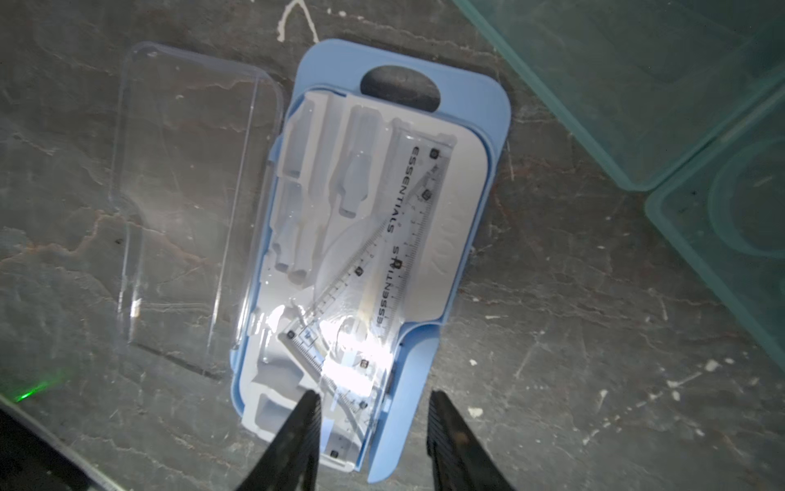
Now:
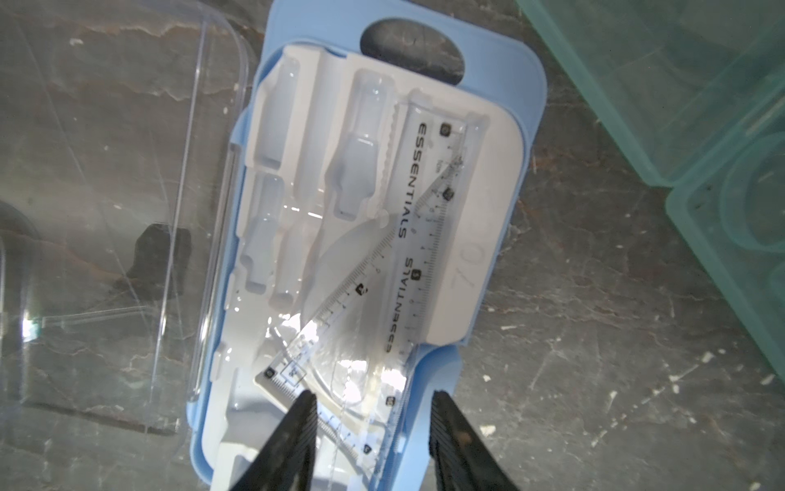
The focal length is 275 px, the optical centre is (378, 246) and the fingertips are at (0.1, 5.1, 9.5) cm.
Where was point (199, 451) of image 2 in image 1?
[237, 390]
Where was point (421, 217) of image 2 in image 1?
[405, 216]
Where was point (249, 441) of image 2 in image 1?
[271, 383]
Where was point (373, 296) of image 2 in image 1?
[368, 277]
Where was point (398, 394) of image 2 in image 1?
[387, 361]
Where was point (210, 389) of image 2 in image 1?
[247, 342]
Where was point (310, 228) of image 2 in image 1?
[320, 223]
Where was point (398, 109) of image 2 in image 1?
[384, 133]
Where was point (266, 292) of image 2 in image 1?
[288, 270]
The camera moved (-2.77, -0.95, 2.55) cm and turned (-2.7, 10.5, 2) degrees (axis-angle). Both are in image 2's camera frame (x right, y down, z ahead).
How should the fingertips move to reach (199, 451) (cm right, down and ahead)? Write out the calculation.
Match in image 1: (237, 390)
Lens distortion: small
Without the rotation = (237, 390) rotated by (2.7, -10.5, -2) degrees = (176, 396)
Disparity in y = 396 - 451 = -55 px
Pixels from centre = 396 - 246 = 150 px
Depth = (focal length · move down - pixels from centre · move ahead) / disparity = (275 · (-0.95) - 150 · 2.55) / (-55) = (-261.25 - 382.5) / (-55) = -643.75 / (-55) = 11.7 cm
Right of the camera ≈ -7.6 cm
Down from the camera ≈ 8.2 cm
Offset = (right, down, depth) - fingertips = (-7.6, 8.2, 11.7) - (0.1, 5.1, 9.5) = (-7.7, 3.1, 2.2) cm
Would closing now pinch that exact spot? no
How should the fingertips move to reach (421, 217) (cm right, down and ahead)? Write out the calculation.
Match in image 1: (405, 216)
Lens distortion: small
Without the rotation = (405, 216) rotated by (2.7, -10.5, -2) degrees = (353, 203)
Disparity in x = 353 - 421 = -68 px
Pixels from centre = 353 - 378 = -25 px
Depth = (focal length · move right - pixels from centre · move ahead) / disparity = (275 · (-2.77) - (-25) · 2.55) / (-68) = (-761.75 - (-63.75)) / (-68) = -698 / (-68) = 10.3 cm
Right of the camera = (x - centre x) · depth / focal length = (421 - 378) · 10.3 / 275 = 1.6 cm
Down from the camera = (y - centre y) · depth / focal length = (217 - 246) · 10.3 / 275 = -1.1 cm
Offset = (right, down, depth) - fingertips = (1.6, -1.1, 10.3) - (0.1, 5.1, 9.5) = (1.5, -6.2, 0.8) cm
Would closing now pinch that exact spot? no
